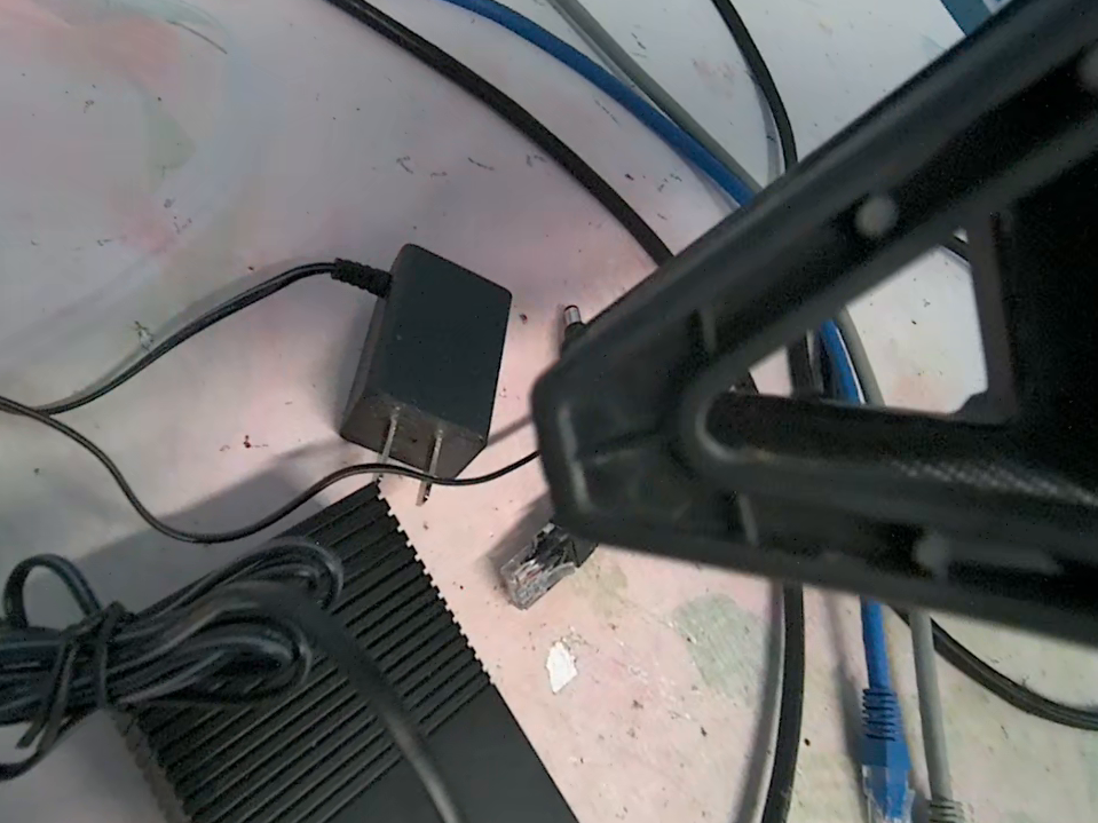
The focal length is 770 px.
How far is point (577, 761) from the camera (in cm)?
20.5
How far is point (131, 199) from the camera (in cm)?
21.3
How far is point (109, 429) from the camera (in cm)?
18.5
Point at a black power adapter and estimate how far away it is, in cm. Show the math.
Location: (427, 373)
Edge pixels: (405, 463), (463, 267)
Size in pixels = √((463 - 405)² + (463 - 267)²) = 204 px
True size ≈ 5.4 cm
Distance from the camera = focal length × true size / size in pixels = 770 × 5.4 / 204 = 20.4 cm
